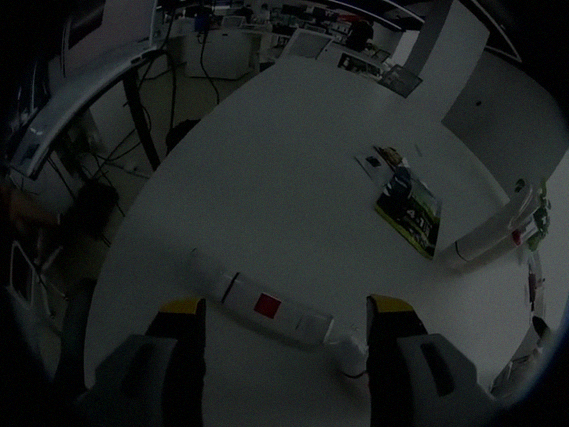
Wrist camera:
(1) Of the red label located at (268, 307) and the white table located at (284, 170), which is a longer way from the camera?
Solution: The white table
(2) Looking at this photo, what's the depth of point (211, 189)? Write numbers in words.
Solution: Eight inches
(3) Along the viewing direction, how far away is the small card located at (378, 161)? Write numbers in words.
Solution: Eleven inches
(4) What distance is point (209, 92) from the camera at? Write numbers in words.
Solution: Sixty-nine inches
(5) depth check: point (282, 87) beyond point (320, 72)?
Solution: Nope
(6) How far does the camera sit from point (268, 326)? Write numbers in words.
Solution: Five inches
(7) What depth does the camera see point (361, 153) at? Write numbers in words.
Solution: Eleven inches
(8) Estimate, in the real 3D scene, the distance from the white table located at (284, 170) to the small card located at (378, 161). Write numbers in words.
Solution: Six inches
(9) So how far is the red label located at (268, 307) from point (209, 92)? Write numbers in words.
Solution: Ninety-four inches
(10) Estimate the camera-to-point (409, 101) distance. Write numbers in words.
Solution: Twenty-six inches
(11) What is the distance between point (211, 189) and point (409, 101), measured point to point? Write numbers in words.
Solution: Thirty-nine inches
